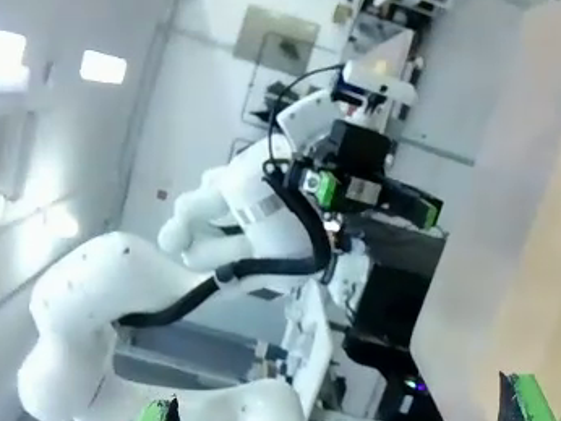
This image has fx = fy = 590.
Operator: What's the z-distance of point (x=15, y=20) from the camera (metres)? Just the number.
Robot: 2.71
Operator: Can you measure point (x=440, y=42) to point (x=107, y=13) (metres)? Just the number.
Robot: 2.35
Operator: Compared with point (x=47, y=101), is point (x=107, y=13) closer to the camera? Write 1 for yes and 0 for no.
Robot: 0
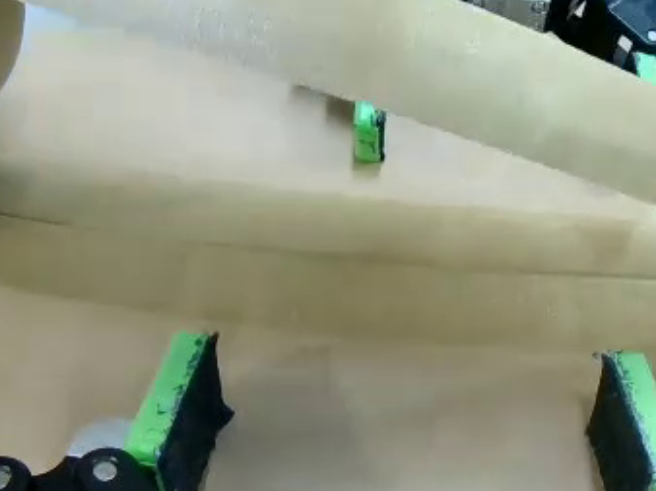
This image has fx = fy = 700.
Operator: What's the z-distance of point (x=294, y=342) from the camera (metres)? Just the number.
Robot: 0.17
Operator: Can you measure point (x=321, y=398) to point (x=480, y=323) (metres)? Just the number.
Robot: 0.04
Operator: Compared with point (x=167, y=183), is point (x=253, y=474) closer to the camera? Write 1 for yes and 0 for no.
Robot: 1
